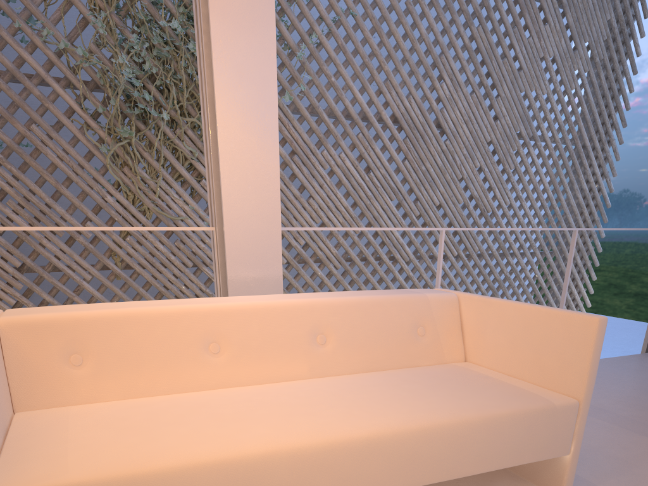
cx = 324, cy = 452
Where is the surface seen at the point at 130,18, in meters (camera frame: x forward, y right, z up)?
(2.42, -0.90, 2.02)

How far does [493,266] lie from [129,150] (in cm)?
257

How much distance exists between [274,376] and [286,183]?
2277 millimetres

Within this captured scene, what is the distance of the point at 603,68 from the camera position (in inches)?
150

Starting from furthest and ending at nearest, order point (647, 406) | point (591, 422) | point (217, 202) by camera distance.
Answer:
point (647, 406) > point (591, 422) > point (217, 202)

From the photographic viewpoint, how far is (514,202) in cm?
372

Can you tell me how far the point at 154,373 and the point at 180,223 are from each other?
2054mm

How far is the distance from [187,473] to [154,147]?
2.39m

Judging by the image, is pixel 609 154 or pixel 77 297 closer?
pixel 77 297

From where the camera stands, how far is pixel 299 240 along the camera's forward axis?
3023mm

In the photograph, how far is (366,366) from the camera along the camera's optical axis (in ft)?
3.65

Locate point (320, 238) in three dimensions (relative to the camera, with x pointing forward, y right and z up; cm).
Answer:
(310, -2, 127)

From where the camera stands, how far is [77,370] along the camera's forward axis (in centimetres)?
91

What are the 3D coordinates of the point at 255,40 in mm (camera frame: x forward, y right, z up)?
(1168, -153, 925)

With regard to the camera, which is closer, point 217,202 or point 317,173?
point 217,202

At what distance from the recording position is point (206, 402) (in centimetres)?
88

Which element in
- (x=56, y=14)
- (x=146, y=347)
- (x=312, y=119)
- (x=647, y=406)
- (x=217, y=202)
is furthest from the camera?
(x=312, y=119)

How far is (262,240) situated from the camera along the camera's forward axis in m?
1.33

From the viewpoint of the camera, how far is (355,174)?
3054mm

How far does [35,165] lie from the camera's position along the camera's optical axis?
2300 millimetres

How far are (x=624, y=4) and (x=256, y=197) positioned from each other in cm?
407

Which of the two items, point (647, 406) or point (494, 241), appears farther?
point (494, 241)

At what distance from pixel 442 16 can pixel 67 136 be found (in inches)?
97.3
